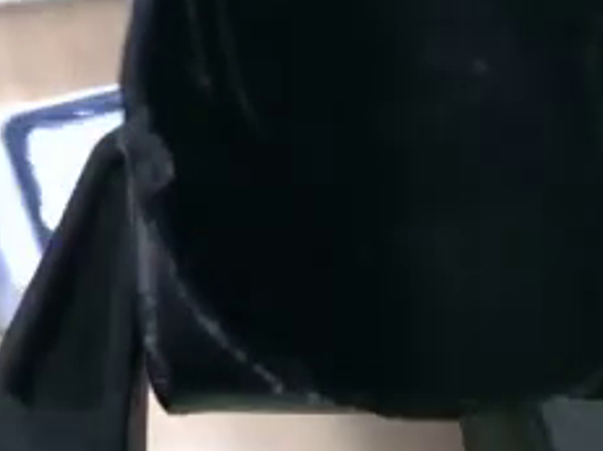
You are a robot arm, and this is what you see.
Q1. Guess how far the surface at (58, 170) is from the lens. (Unit: inches) Number only.
A1. 15.3

Q2. Compute the depth of the surface at (32, 175) in camera coordinates. (Unit: inches) Number only.
A2. 15.1

Q3. How far back from the lens is the surface at (283, 449) in inches? Number only.
A3. 17.3

Q4. depth check: the surface at (3, 149) vs the surface at (74, 402), which is farther
A4. surface at (3, 149)

Q5. Work out how far the surface at (37, 175) is from the camera's viewpoint. (Unit: inches) Number only.
A5. 15.1

